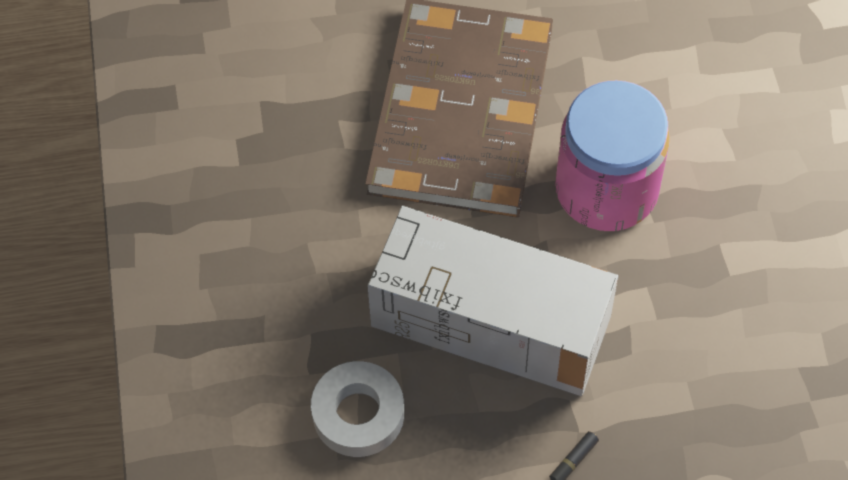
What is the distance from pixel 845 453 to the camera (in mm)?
1327

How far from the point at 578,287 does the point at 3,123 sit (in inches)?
56.74

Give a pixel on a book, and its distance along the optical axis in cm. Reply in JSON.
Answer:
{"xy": [460, 108], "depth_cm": 144.1}

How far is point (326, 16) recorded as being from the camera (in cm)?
150.2

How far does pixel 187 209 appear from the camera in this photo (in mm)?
1423

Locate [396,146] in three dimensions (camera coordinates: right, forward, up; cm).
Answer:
(-2.1, 142.6, 7.1)

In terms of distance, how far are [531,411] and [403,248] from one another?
0.489 feet

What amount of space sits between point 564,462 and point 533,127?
10.59 inches

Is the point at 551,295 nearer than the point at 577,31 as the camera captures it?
Yes

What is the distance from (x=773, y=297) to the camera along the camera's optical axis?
4.539 ft

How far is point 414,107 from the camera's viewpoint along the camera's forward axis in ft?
4.731

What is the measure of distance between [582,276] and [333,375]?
19.0 cm

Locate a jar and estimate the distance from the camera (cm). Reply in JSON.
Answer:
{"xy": [612, 155], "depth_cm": 132.7}

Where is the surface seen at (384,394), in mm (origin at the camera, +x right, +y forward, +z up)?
(-28, 1331, -109)

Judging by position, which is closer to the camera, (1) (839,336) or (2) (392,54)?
(1) (839,336)

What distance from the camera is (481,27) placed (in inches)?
58.07

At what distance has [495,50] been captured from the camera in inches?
57.67

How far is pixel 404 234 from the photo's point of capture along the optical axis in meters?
1.333
